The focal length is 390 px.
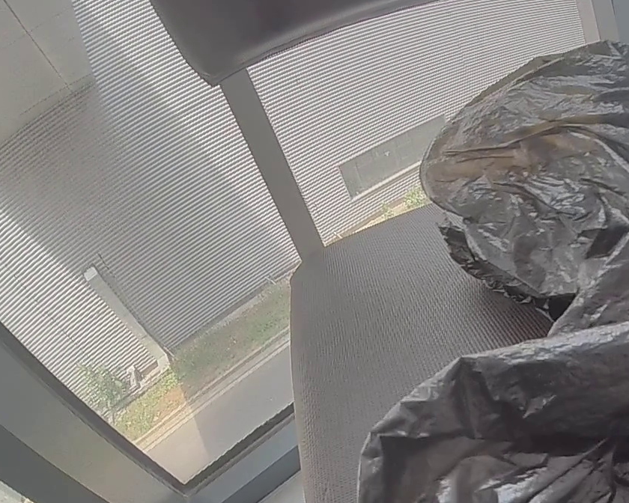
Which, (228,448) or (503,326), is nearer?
(503,326)

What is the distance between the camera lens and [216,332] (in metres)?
0.609

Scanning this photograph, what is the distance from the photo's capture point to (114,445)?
1.738 feet

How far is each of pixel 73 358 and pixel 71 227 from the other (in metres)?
0.185

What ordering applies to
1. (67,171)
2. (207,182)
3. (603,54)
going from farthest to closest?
(207,182) > (67,171) > (603,54)

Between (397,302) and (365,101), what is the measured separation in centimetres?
62.4

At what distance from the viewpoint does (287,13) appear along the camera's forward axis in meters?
0.275

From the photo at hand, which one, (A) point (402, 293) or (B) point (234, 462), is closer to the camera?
(A) point (402, 293)

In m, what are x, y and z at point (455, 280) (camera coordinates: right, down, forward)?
(0.083, 0.015, 0.223)

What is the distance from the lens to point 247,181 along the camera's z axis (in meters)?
0.579

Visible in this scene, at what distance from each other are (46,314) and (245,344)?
0.309m

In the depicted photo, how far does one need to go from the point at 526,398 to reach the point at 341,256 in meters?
0.235

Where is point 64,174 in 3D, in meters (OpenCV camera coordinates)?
(-0.315, -0.112, 0.466)

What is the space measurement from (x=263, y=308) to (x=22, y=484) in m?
0.426

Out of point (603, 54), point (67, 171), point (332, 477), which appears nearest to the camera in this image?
point (332, 477)

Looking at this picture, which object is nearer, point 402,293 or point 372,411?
point 372,411

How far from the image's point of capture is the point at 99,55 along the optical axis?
0.455m

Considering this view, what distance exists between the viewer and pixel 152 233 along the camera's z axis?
0.533 metres

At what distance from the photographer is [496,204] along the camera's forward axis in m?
0.166

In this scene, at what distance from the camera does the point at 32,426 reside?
0.377 meters

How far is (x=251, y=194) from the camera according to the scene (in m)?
0.587

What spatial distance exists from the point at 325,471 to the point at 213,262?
0.465m

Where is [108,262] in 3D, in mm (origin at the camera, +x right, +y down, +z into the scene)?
(-280, 3, 513)
